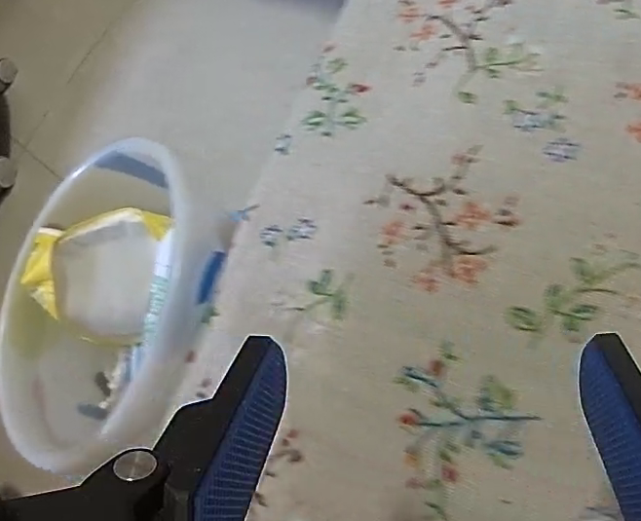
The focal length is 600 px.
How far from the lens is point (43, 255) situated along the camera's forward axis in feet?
1.031

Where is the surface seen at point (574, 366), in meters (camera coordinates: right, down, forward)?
(0.077, 0.034, 0.172)

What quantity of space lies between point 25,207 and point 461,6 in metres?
0.832

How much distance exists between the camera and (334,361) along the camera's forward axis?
211 mm

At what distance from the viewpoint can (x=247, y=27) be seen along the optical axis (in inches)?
31.48

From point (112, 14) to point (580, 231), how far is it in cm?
102.6

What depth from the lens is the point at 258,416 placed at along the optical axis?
108 mm

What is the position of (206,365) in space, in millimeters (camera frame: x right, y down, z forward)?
(-48, 43, 242)

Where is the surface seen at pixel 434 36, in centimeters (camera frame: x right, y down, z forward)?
(4.9, -9.8, 24.8)

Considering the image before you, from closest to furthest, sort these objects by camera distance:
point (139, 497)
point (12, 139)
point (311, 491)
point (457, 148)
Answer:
point (139, 497) < point (311, 491) < point (457, 148) < point (12, 139)

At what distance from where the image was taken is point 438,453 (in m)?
0.182

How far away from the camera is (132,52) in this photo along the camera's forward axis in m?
0.903

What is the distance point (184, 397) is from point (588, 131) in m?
0.190

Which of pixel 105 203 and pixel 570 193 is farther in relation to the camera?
pixel 105 203

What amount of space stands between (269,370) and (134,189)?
0.272m

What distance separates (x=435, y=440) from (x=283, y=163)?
0.137m

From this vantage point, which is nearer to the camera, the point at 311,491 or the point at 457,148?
the point at 311,491

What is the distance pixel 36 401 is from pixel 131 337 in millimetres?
88

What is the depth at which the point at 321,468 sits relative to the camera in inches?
7.80

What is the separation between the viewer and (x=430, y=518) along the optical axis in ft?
0.577

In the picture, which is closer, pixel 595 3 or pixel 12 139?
pixel 595 3

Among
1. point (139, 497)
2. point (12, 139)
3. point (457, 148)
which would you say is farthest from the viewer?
point (12, 139)

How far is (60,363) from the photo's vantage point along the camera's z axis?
0.370m
